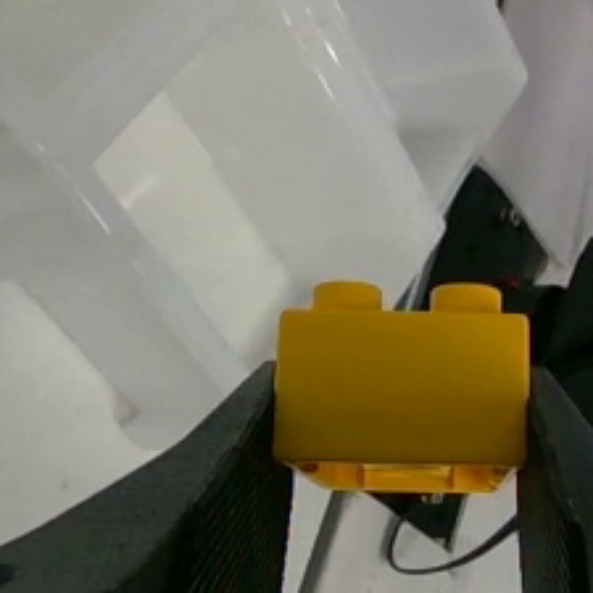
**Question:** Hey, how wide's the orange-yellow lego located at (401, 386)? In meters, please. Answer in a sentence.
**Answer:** A gripper closing on the orange-yellow lego located at (401, 386) needs an opening of about 0.030 meters.

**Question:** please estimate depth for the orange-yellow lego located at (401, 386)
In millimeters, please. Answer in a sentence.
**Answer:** Relative to the camera, the orange-yellow lego located at (401, 386) sits at a depth of 121 millimeters.

